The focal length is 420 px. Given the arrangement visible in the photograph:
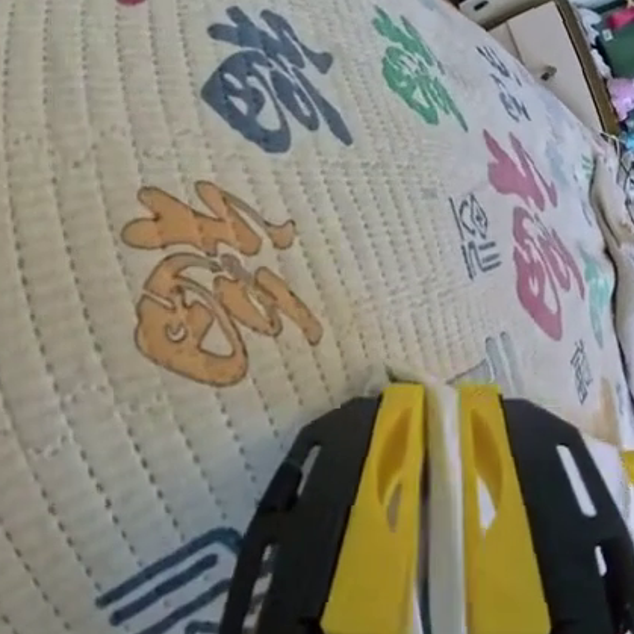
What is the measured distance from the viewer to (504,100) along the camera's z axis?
39.6 centimetres

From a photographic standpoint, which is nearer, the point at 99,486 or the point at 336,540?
the point at 336,540

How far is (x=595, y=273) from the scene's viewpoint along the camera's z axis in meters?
0.502

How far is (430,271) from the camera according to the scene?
21.5 centimetres

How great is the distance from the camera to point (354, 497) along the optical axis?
0.081m

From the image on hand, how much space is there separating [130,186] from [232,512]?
0.100m

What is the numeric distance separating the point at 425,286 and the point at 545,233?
10.06 inches

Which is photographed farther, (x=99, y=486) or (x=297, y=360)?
(x=297, y=360)

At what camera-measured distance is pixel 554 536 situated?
0.062 metres

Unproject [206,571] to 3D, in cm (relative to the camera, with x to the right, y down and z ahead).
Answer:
(-3.5, 6.9, 10.7)

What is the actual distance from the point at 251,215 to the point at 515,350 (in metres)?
0.211

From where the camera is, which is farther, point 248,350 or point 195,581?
point 248,350

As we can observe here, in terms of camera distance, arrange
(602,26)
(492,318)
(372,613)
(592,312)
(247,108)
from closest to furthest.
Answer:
1. (372,613)
2. (247,108)
3. (492,318)
4. (592,312)
5. (602,26)

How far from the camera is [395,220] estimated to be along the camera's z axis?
0.673 ft

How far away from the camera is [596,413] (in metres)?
0.400

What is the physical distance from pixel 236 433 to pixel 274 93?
13.8 centimetres

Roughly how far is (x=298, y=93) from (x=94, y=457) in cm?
16.4

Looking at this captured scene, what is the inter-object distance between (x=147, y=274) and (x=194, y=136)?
54 millimetres

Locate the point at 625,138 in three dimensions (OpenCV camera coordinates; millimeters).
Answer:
(913, -606, 1031)

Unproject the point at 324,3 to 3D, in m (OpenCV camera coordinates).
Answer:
(-0.008, -0.183, 0.217)

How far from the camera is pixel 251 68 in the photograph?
0.168 meters

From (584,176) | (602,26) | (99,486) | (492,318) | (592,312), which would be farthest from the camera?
(602,26)

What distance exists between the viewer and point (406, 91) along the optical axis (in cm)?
25.1
